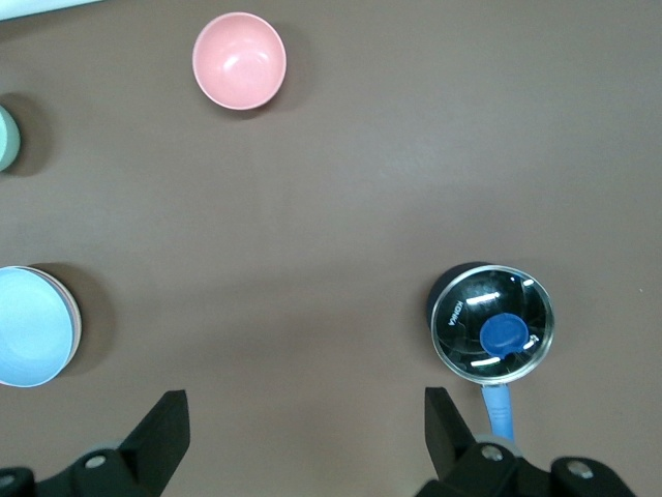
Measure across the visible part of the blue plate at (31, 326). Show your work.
Real size ≈ 18.6 cm
Edges: (40, 270), (40, 384)
Apparent size = 384 - 270 = 114 px
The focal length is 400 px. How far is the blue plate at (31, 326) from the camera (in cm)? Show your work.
Depth = focal length * real size / apparent size = 400 * 18.6 / 114 = 65.3 cm
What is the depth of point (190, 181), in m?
0.65
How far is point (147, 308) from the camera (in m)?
0.67
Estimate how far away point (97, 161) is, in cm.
65.1
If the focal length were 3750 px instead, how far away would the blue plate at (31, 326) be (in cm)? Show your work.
Depth = focal length * real size / apparent size = 3750 * 18.6 / 114 = 611.8 cm
